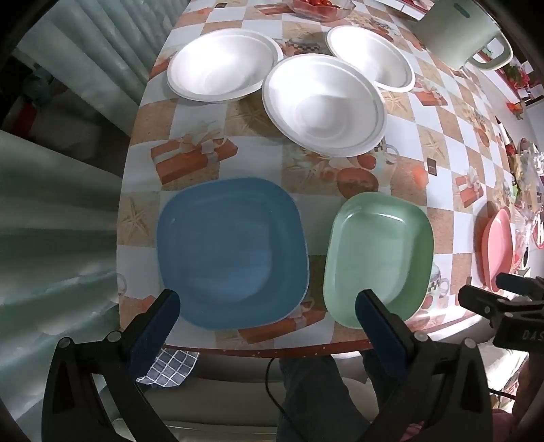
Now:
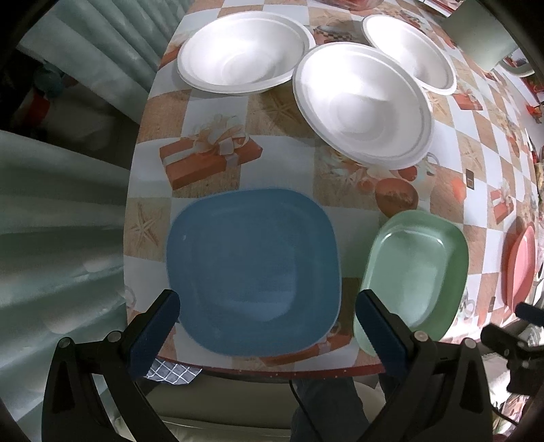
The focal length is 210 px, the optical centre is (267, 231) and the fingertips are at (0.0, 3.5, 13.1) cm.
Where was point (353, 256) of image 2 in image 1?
[318, 236]
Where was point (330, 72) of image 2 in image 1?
[295, 80]
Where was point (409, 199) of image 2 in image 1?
[370, 185]
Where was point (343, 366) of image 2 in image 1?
[322, 342]
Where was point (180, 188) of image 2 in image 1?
[168, 183]
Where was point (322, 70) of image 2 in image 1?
[287, 78]
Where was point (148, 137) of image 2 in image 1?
[140, 140]
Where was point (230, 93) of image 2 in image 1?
[211, 101]
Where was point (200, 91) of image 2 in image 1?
[185, 100]
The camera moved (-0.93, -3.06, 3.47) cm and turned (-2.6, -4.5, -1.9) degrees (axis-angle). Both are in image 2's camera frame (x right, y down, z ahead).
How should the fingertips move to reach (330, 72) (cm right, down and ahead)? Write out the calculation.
In image 1: (295, 80)
Lens distortion: too large to triangulate
Estimated depth ≈ 18.9 cm
Right of the camera ≈ 7.5 cm
Down from the camera ≈ -19.0 cm
From the fingertips = (right, down, depth) - fingertips = (7.5, -19.0, 18.9) - (0.0, 3.5, 13.1) = (7.5, -22.5, 5.8) cm
Between the fingers? no
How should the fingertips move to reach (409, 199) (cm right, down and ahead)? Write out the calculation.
In image 1: (370, 185)
Lens distortion: noticeable, but triangulation still works here
Without the rotation = (370, 185) rotated by (2.6, 4.5, 1.9) degrees = (394, 177)
Disparity in y = 177 - 199 = -22 px
Pixels from centre = 177 - 231 = -54 px
Depth = (focal length × move down - pixels from centre × move ahead) / disparity = (210 × (-3.06) - (-54) × 3.47) / (-22) = (-642.6 - (-187.38)) / (-22) = -455.22 / (-22) = 20.7 cm
Right of the camera ≈ 17.0 cm
Down from the camera ≈ -3.8 cm
From the fingertips = (right, down, depth) - fingertips = (17.0, -3.8, 20.7) - (0.0, 3.5, 13.1) = (17.0, -7.3, 7.6) cm
Between the fingers? no
